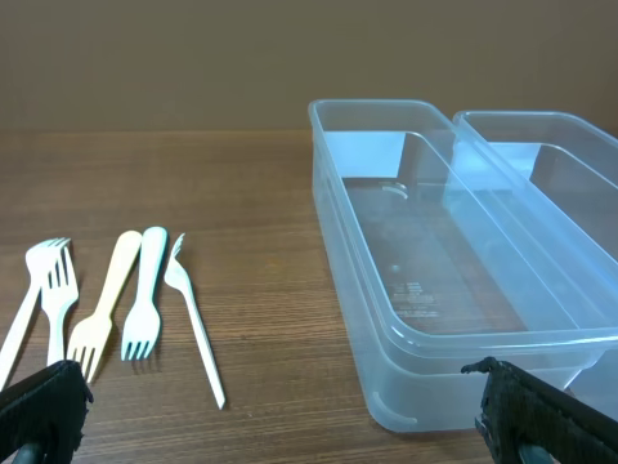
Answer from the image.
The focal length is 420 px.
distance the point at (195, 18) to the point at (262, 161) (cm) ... 19.4
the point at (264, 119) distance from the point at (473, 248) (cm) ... 34.5
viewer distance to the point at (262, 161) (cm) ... 52.7
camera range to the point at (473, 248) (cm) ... 40.5
